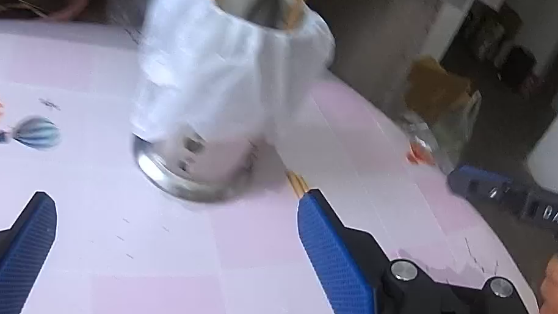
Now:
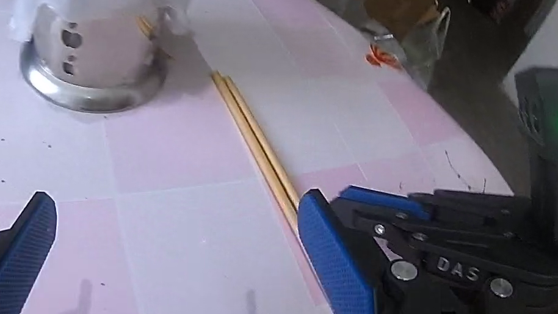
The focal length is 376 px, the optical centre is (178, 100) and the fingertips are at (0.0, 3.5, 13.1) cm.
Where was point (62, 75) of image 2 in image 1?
[175, 169]
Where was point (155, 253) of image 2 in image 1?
out of view
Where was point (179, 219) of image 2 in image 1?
[265, 292]
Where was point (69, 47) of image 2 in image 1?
[189, 151]
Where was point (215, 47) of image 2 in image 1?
[289, 148]
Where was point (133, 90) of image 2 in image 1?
[227, 185]
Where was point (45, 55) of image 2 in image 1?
[162, 150]
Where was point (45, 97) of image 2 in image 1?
[156, 184]
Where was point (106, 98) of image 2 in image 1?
[205, 190]
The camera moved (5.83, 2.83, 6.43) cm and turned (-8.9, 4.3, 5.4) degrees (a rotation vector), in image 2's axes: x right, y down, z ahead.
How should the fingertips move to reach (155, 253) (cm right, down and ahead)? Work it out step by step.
Match in image 1: out of view, so can't triangulate
Depth ≈ 19.6 cm
Right of the camera ≈ -1.3 cm
Down from the camera ≈ 8.5 cm
From the fingertips = (right, down, depth) − fingertips = (-1.3, 8.5, 19.6) − (0.0, 3.5, 13.1) = (-1.3, 5.0, 6.5) cm
Between the fingers? no
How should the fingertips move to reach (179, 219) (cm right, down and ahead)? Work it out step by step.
Match in image 1: (265, 292)
Lens distortion: too large to triangulate
Depth ≈ 21.6 cm
Right of the camera ≈ 0.0 cm
Down from the camera ≈ 7.1 cm
From the fingertips = (right, down, depth) − fingertips = (0.0, 7.1, 21.6) − (0.0, 3.5, 13.1) = (0.0, 3.6, 8.5) cm
Between the fingers? no
